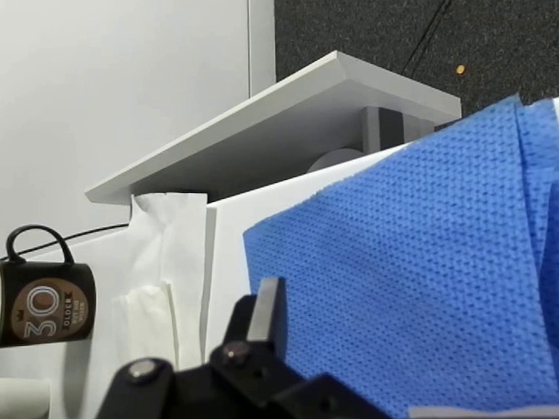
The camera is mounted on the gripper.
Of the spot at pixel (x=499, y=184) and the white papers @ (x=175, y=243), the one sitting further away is the white papers @ (x=175, y=243).
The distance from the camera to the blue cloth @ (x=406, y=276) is 8.4 inches.
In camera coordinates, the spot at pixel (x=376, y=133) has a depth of 17.3 inches.
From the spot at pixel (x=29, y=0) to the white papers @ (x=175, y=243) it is 52.8 inches.
